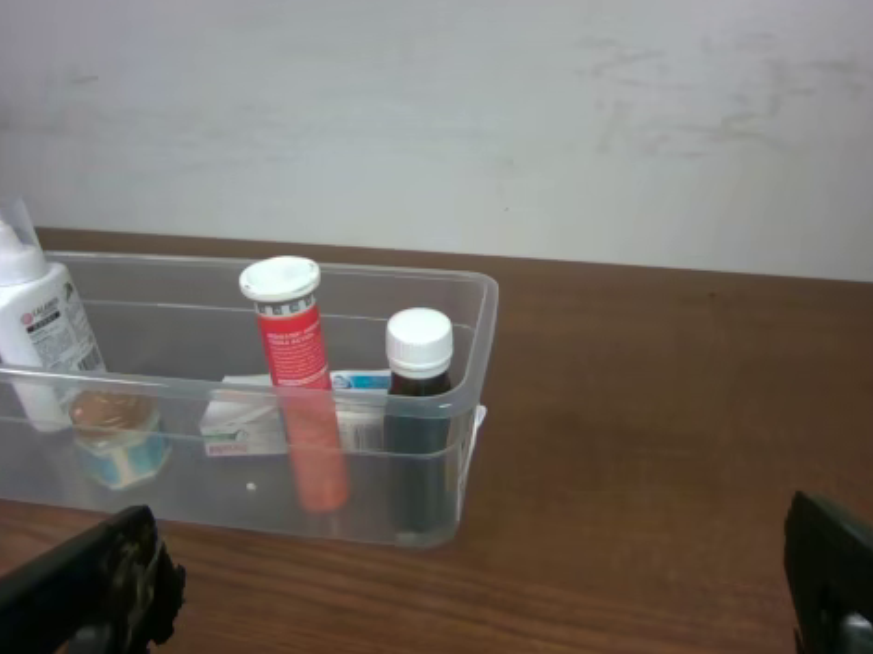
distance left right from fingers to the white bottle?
Left by 24.7 cm.
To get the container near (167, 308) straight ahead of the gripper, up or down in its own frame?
Down.
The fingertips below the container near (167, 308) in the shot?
Yes.
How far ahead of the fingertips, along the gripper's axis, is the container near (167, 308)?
29.3 cm.
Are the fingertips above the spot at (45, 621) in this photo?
Yes.
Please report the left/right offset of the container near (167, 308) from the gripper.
Left by 19.0 cm.
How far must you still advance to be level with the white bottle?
24.6 cm.
